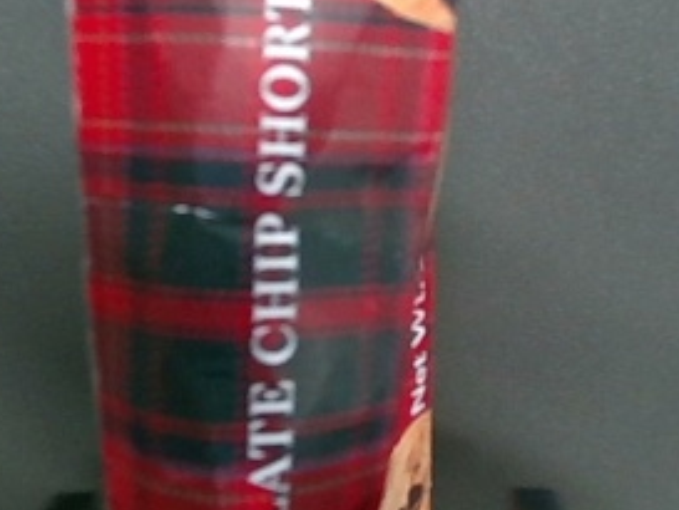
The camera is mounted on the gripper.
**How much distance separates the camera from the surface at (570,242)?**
18.6 centimeters

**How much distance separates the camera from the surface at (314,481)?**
10.1 centimeters

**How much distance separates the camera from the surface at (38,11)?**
17.5 centimeters

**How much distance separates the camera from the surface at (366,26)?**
9.0 centimeters

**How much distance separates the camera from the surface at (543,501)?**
14.5 centimeters

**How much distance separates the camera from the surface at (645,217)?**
18.6 centimeters

